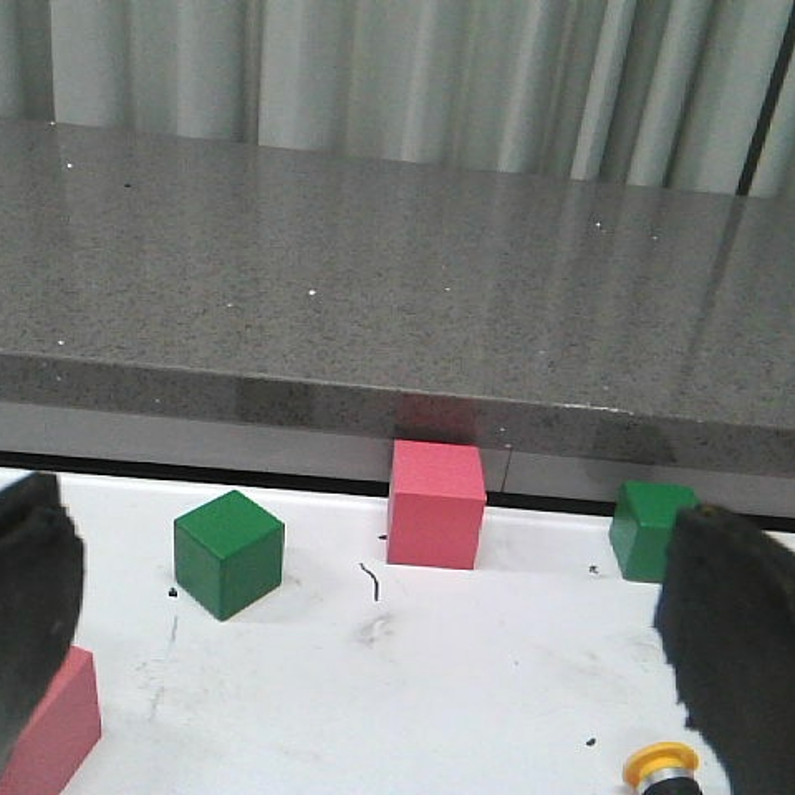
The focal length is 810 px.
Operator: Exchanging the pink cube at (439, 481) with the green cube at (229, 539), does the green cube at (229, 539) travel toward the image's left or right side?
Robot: right
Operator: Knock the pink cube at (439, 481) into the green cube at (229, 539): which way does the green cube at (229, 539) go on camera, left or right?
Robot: left
